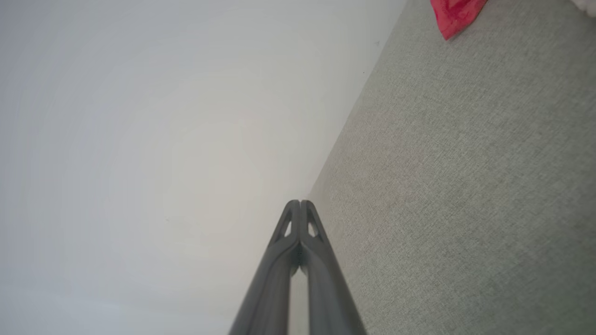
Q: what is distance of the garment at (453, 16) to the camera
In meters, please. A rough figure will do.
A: 0.19
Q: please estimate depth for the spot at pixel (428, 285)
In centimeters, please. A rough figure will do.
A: 16
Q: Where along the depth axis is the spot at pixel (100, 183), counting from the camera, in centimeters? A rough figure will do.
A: 54
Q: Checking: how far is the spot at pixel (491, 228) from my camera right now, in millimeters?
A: 134
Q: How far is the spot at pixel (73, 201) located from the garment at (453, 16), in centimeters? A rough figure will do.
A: 80
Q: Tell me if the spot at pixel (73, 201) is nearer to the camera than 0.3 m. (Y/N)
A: N
